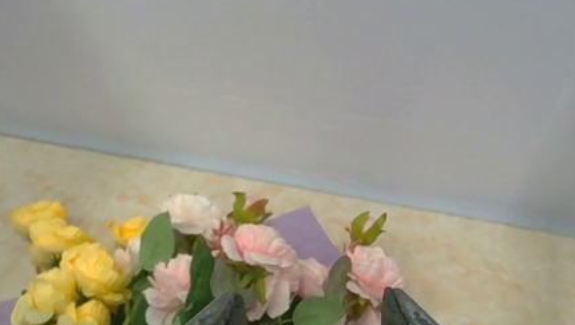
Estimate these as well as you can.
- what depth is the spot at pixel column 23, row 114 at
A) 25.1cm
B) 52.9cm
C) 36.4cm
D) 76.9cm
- D)
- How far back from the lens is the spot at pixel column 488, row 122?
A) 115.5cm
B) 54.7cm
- B)
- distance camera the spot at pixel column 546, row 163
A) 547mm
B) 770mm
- A)
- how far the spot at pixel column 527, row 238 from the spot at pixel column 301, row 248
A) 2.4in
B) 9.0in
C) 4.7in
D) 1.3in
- B)
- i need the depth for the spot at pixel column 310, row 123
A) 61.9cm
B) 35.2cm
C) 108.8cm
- A)
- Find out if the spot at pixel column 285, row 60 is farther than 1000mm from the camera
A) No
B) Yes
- A)
